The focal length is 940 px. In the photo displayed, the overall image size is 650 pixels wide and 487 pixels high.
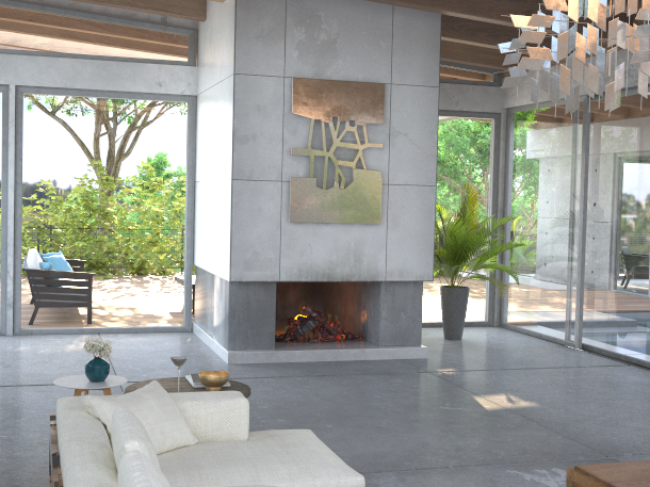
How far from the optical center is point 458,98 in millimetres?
11585

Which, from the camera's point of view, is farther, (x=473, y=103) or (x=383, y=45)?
(x=473, y=103)

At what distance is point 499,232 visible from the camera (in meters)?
11.8

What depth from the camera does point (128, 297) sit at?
10.6 meters

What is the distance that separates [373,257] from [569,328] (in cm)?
264

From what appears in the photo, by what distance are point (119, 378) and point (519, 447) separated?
258 centimetres

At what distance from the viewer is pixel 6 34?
1010 cm

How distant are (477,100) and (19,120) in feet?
17.7

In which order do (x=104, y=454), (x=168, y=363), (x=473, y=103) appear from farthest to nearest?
(x=473, y=103), (x=168, y=363), (x=104, y=454)

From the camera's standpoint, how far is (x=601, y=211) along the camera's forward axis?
32.6 feet

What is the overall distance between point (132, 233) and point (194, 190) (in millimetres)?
850

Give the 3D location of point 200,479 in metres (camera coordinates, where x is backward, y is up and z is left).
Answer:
(-4.25, -1.06, 0.56)

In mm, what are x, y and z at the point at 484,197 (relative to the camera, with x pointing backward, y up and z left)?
(-11826, 575, -1999)

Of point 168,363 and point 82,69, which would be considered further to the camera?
point 82,69

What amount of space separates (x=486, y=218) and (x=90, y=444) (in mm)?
7893

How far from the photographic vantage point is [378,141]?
9.10 metres

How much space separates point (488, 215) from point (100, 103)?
16.1 feet

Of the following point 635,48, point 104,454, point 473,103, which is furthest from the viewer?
point 473,103

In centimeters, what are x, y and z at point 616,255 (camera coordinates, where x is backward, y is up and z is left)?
(-966, -12, -299)

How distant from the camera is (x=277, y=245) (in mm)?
8872

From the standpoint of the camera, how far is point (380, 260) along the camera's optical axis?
9.18 m

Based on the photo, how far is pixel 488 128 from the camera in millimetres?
11792
